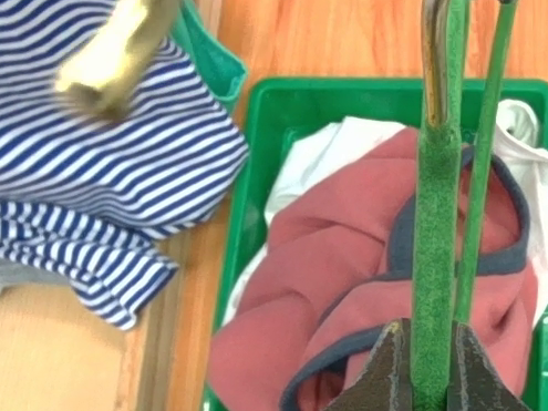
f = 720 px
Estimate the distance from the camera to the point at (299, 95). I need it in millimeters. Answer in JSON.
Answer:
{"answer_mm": 602}
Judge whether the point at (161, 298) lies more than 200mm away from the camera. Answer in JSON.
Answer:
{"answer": true}
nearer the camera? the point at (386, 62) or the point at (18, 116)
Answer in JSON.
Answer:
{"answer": "point at (18, 116)"}
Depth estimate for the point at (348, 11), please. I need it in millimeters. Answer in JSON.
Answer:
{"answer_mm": 683}
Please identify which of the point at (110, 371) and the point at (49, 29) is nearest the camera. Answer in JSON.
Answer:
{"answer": "point at (49, 29)"}
